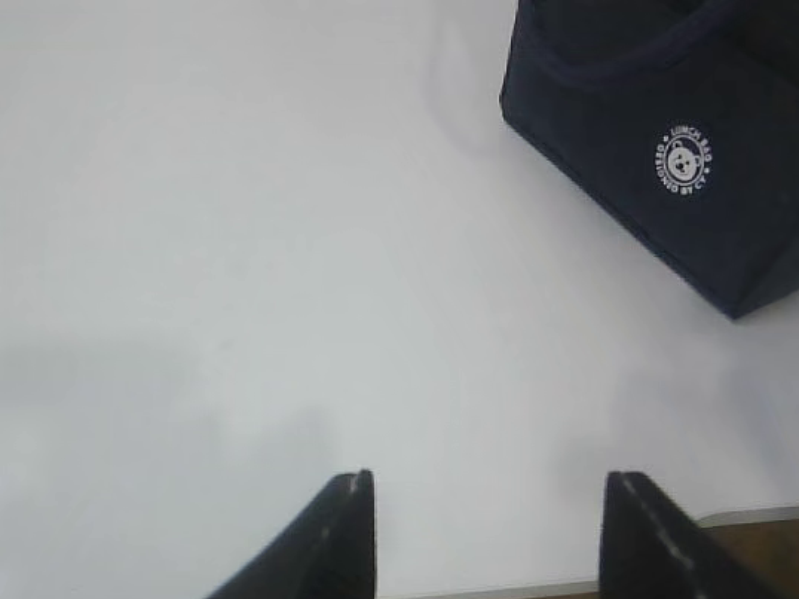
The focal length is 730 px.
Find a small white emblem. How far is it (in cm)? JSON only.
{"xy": [685, 155], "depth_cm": 33.5}
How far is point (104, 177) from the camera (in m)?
0.408
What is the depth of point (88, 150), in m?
0.421
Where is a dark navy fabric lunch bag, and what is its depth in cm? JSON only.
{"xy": [747, 133], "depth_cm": 30.5}
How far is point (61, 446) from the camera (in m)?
0.309
